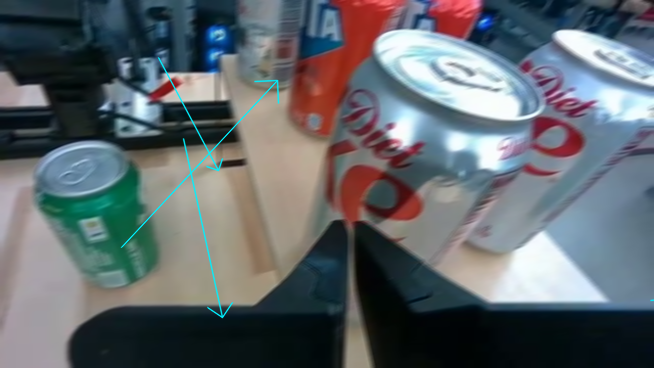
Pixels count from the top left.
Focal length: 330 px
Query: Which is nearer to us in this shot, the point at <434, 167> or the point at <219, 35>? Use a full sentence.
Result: In the depth comparison of the point at <434, 167> and the point at <219, 35>, the closer one is the point at <434, 167>.
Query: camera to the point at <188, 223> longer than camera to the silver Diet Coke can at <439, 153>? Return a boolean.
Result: True
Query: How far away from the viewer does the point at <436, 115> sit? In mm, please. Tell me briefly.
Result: The scene depth at the point at <436, 115> is 93 millimetres.
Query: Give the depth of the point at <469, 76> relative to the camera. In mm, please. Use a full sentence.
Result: From the lens, the point at <469, 76> is about 104 millimetres away.
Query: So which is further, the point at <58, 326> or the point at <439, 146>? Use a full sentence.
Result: Comparing the point at <58, 326> with the point at <439, 146>, the object at greater depth is the point at <58, 326>.
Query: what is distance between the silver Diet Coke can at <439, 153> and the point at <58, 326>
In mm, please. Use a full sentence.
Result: The Euclidean distance from the silver Diet Coke can at <439, 153> to the point at <58, 326> measures 323 millimetres.
